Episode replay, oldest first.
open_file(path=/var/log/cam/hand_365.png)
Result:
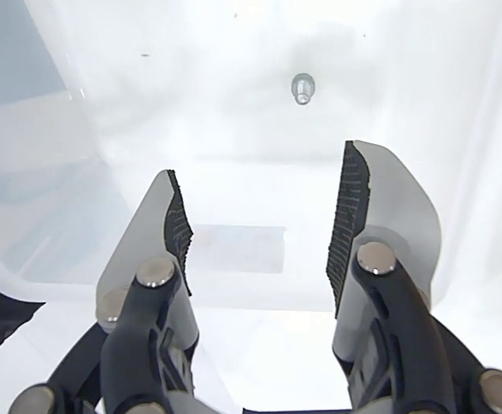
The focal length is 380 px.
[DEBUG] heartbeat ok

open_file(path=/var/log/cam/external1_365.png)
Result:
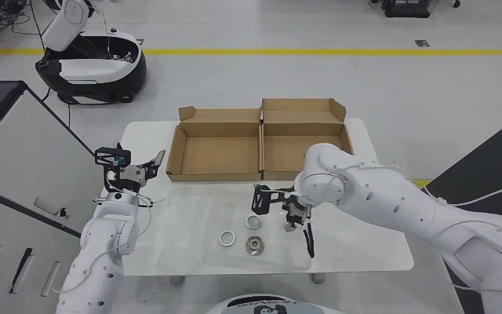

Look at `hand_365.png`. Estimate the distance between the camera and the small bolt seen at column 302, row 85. The z-distance from the camera to the small bolt seen at column 302, row 85 is 19.8 cm.
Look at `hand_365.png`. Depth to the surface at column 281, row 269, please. The z-distance from the camera to the surface at column 281, row 269 is 29.3 cm.
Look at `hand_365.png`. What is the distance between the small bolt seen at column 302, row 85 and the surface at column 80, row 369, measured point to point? Going straight from the small bolt seen at column 302, row 85 to the surface at column 80, row 369 covers 16.3 cm.
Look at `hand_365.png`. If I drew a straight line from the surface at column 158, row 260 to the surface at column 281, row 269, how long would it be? The straight-line distance between the surface at column 158, row 260 and the surface at column 281, row 269 is 20.6 cm.
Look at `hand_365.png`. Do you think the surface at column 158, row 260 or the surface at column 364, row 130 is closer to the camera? The nearer to the camera, of the surface at column 158, row 260 and the surface at column 364, row 130, is the surface at column 158, row 260.
